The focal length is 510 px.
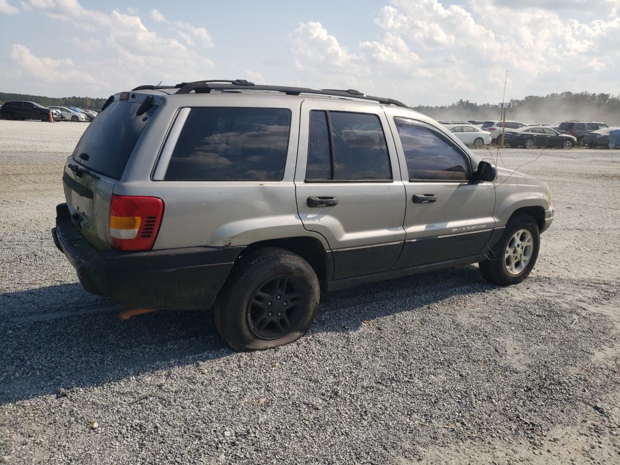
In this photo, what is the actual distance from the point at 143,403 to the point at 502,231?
12.5ft

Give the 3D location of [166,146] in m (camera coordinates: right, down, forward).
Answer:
(-0.95, -0.57, 3.35)

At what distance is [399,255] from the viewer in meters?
4.44

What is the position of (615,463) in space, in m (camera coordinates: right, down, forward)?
(1.66, 1.26, 2.75)

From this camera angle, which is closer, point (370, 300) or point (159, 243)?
point (159, 243)

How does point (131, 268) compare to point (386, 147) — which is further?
point (386, 147)

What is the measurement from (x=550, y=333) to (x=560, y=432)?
59.8 inches

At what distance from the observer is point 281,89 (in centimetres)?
397

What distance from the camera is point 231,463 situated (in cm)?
263

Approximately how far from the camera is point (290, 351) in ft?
12.8

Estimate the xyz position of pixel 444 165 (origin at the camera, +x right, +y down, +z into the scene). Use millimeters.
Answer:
(1243, -614, 4672)

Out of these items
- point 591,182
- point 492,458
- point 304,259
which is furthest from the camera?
point 591,182

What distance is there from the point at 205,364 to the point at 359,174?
74.3 inches

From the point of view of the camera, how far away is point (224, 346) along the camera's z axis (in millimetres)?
3900

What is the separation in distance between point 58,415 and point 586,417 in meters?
3.20

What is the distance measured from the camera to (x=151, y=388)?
329 cm

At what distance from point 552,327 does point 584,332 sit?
26cm

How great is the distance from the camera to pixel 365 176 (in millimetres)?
4156

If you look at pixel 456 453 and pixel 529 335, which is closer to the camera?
pixel 456 453

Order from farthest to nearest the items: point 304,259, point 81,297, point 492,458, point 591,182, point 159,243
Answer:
1. point 591,182
2. point 81,297
3. point 304,259
4. point 159,243
5. point 492,458

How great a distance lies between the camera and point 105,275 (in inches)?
127

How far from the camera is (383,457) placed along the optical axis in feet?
8.96

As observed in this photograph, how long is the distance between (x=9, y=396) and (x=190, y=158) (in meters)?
1.85
